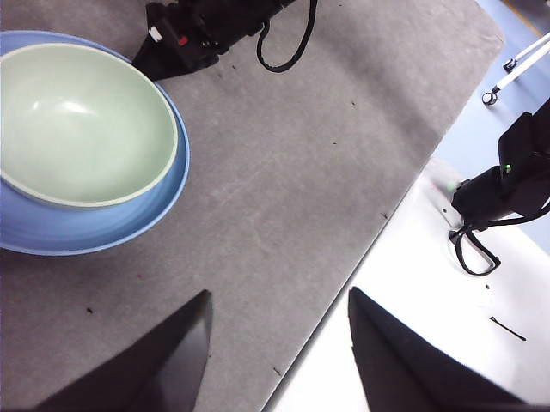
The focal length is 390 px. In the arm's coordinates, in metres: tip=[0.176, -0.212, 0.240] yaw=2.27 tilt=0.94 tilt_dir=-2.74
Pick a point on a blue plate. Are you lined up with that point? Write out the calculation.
Blue plate: pixel (35, 227)
Where the gripper would land if lowered vertically: (179, 379)
Gap right in the image: about -0.113 m
Gap up in the image: about 0.082 m
Image right, in the arm's axes = (cos(yaw), sin(yaw)) = (cos(2.27), sin(2.27)) = (-0.644, 0.765)
Image up, in the arm's axes = (-sin(yaw), cos(yaw)) = (-0.765, -0.644)
Move = gap right * image right + gap up * image up = -0.113 * (-0.644, 0.765) + 0.082 * (-0.765, -0.644) = (0.010, -0.139) m
Goal = tip + move = (0.176, -0.212) + (0.010, -0.139) = (0.186, -0.351) m
Length of the move = sqrt(0.010^2 + (-0.139)^2) = 0.139 m
Lined up (within 0.02 m)? 0.139 >= 0.02, so no
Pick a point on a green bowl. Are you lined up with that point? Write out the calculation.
Green bowl: pixel (88, 136)
Where the gripper would land if lowered vertically: (179, 379)
Gap right in the image: about -0.099 m
Gap up in the image: about 0.168 m
Image right, in the arm's axes = (cos(yaw), sin(yaw)) = (cos(2.27), sin(2.27)) = (-0.644, 0.765)
Image up, in the arm's axes = (-sin(yaw), cos(yaw)) = (-0.765, -0.644)
Move = gap right * image right + gap up * image up = -0.099 * (-0.644, 0.765) + 0.168 * (-0.765, -0.644) = (-0.065, -0.184) m
Goal = tip + move = (0.176, -0.212) + (-0.065, -0.184) = (0.111, -0.396) m
Length of the move = sqrt((-0.065)^2 + (-0.184)^2) = 0.195 m
Lined up (within 0.02 m)? 0.195 >= 0.02, so no
